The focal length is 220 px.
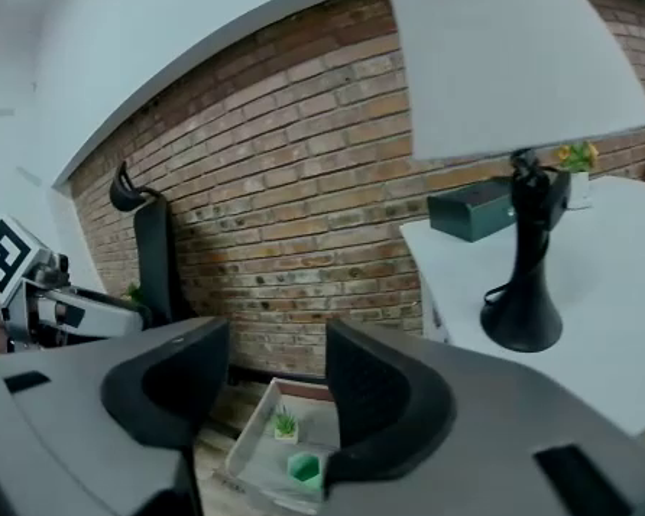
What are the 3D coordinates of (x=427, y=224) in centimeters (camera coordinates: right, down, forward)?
(28.5, -8.1, 57.9)

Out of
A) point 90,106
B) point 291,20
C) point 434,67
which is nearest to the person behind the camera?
point 434,67

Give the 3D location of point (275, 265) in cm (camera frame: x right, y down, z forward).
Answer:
(-16.8, 2.9, 78.9)

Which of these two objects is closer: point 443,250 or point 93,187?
point 443,250

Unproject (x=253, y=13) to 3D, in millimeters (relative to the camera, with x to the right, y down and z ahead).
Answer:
(-151, -637, 338)

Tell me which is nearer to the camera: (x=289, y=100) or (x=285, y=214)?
(x=289, y=100)

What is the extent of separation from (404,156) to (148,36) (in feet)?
3.12

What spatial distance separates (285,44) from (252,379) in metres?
1.47

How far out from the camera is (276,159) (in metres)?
0.63

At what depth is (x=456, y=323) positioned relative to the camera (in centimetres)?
26.5

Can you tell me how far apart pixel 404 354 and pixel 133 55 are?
104.5 cm

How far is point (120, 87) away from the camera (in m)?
0.44

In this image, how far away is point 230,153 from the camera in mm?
644

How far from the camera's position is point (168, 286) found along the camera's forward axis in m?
0.62

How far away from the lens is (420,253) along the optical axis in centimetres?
45.2

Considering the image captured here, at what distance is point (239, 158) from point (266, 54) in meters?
0.36

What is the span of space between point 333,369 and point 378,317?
73.7 centimetres

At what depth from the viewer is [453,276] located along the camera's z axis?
1.147ft

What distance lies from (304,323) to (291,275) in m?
0.21

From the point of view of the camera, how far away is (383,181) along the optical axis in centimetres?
60.6

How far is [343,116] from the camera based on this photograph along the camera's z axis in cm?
54.6

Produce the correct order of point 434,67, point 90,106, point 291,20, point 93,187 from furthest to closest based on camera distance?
point 93,187 → point 90,106 → point 291,20 → point 434,67

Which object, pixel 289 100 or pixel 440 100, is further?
pixel 289 100
